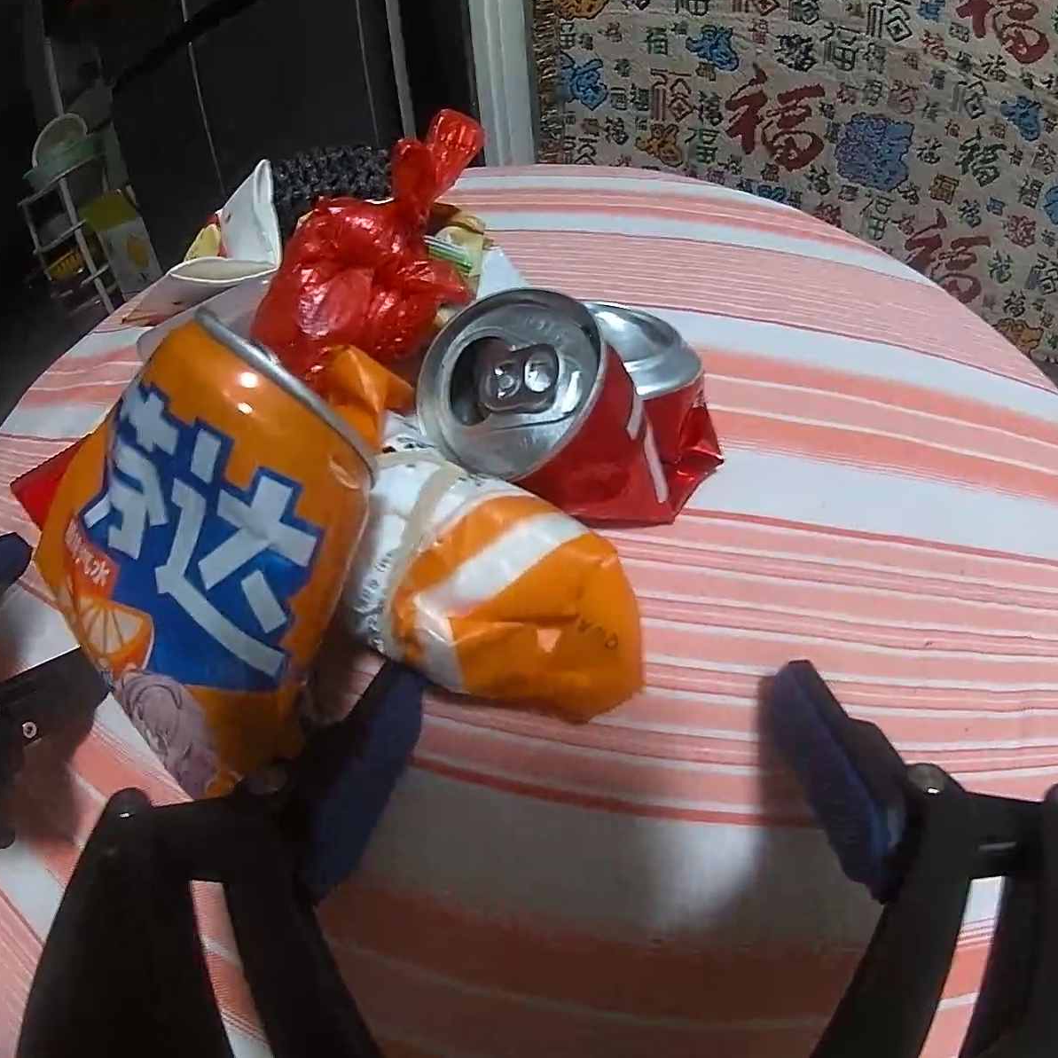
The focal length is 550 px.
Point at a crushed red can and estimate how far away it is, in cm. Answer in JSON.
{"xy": [587, 411], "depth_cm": 12.4}
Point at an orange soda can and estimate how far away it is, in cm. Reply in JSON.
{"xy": [223, 509], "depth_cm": 7.0}
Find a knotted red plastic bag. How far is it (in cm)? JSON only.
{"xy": [365, 278], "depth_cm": 12.5}
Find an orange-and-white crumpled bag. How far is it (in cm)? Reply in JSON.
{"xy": [516, 598], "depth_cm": 9.7}
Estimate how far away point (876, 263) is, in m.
0.26
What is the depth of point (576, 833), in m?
0.10
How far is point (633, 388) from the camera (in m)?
0.13
